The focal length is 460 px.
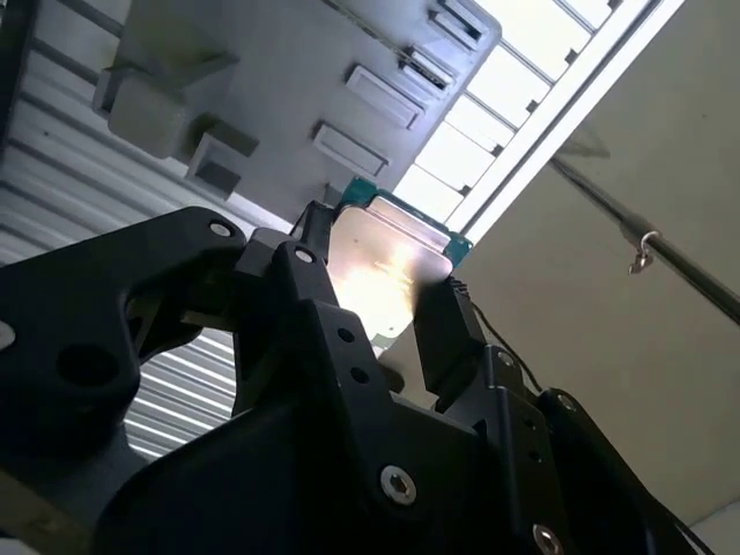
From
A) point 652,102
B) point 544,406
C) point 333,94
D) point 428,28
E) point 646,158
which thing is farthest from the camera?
point 646,158

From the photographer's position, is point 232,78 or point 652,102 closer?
point 232,78

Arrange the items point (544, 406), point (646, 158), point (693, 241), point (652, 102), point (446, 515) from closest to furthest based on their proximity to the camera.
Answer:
point (446, 515)
point (544, 406)
point (652, 102)
point (646, 158)
point (693, 241)

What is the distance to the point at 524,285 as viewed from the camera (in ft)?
4.595

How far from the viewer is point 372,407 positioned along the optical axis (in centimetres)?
7.3

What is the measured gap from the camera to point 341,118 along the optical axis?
336 millimetres

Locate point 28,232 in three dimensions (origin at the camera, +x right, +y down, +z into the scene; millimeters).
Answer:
(-290, -37, 385)

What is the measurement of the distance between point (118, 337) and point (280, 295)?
0.117 ft

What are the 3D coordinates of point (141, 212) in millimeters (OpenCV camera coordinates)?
(-190, -54, 379)

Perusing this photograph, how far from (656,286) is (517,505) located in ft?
5.244

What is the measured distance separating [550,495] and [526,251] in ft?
4.391

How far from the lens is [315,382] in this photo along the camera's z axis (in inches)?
3.04

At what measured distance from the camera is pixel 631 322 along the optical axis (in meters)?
1.485

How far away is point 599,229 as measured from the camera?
1.302 meters

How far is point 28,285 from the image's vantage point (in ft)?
0.219

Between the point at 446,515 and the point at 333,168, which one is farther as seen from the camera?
the point at 333,168

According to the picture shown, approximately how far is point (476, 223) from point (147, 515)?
36.4 cm

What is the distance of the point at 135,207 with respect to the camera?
37.7cm

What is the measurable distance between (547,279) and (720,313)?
2.048ft

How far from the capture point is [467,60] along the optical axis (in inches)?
12.41

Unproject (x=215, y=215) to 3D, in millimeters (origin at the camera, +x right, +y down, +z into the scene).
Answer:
(-37, -15, 109)

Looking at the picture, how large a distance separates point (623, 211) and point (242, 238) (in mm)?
557

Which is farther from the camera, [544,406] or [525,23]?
[525,23]
